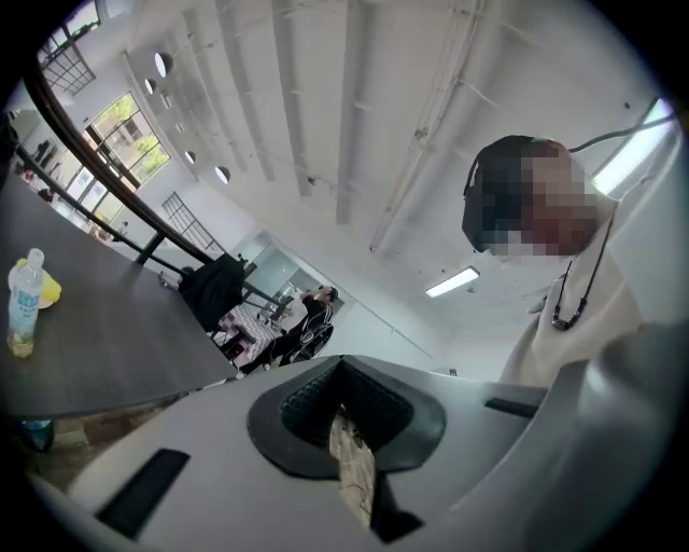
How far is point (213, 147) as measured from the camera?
3.503 metres

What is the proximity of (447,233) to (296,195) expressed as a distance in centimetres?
370.4

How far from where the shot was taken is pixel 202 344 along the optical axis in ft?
1.962

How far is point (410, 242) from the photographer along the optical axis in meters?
2.756

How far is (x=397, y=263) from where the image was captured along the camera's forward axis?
3.447 m

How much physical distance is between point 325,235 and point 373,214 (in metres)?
1.342

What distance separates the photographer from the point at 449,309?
323.2cm

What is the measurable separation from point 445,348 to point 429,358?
456 millimetres

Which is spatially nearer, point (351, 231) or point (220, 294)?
point (220, 294)

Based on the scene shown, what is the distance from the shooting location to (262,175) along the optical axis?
3874 millimetres

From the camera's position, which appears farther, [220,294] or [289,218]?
[289,218]

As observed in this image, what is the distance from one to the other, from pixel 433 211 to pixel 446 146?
0.913m

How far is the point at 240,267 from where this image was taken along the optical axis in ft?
3.820

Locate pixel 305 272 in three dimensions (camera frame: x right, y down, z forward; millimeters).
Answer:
(-1122, -62, 5010)

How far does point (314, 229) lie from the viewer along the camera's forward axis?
12.812 ft

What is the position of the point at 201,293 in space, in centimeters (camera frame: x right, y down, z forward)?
(-87.9, 12.4, 84.1)

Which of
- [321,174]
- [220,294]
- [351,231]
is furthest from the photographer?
[351,231]
